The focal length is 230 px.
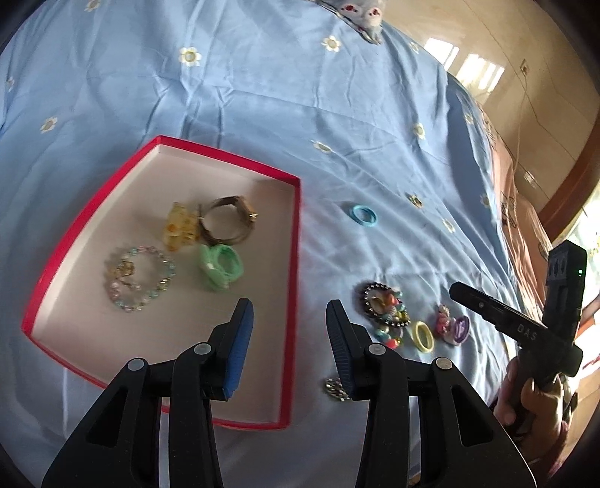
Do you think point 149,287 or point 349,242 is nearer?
point 149,287

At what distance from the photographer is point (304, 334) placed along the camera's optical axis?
193mm

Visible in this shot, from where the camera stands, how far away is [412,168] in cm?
50.9

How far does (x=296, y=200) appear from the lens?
28.4 centimetres

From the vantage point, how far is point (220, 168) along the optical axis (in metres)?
0.291

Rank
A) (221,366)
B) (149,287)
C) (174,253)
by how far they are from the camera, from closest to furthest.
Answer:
(221,366)
(149,287)
(174,253)

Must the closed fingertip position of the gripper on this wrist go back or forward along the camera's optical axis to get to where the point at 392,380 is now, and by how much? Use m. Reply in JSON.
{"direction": "back", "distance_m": 0.072}

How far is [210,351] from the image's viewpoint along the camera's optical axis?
2.93 inches

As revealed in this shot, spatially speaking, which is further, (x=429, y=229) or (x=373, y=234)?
(x=429, y=229)

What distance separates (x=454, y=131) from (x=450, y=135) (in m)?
0.023

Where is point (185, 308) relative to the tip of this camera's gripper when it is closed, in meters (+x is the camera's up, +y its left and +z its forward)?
(-0.015, 0.084, 0.040)

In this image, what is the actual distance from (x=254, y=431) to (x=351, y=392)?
0.378ft

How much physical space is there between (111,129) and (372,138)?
548 mm

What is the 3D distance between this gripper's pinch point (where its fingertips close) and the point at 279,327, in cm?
6.8

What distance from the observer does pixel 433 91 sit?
49.3 cm

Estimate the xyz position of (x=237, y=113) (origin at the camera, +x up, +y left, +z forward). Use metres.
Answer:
(0.254, 0.097, 0.381)

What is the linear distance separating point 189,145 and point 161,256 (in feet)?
0.543

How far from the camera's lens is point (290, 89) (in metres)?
0.408

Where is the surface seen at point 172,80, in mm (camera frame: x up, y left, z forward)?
(311, 218, 307)

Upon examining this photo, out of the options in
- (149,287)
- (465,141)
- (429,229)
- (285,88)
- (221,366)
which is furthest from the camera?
(465,141)

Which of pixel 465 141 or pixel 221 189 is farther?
pixel 465 141

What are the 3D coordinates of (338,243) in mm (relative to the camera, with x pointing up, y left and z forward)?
(4, -61, 282)

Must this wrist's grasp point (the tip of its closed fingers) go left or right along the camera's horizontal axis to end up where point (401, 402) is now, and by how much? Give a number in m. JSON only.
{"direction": "right", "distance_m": 0.033}

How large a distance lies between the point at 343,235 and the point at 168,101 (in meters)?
0.391

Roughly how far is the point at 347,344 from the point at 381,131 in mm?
551

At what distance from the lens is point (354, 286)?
248mm

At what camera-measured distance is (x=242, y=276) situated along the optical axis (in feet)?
0.686
